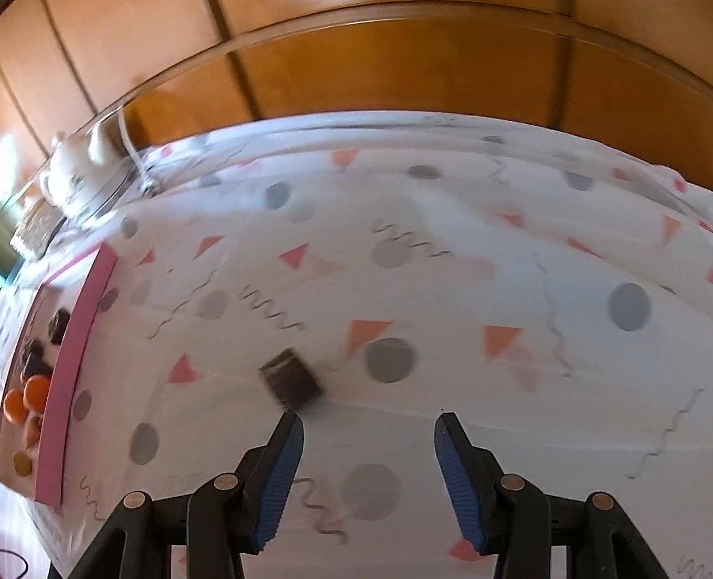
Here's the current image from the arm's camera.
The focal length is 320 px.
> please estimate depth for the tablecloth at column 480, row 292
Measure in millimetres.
around 208mm
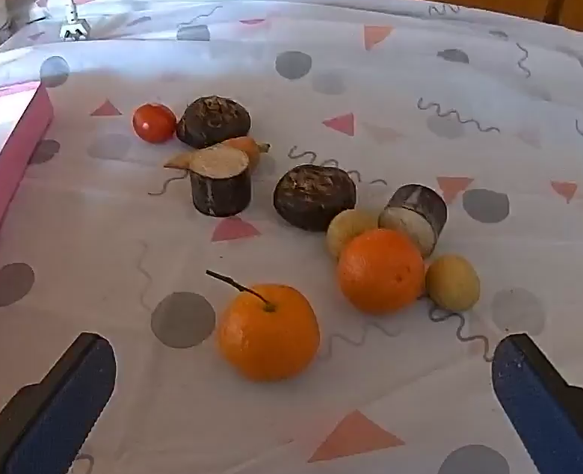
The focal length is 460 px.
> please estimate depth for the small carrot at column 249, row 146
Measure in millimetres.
around 279mm
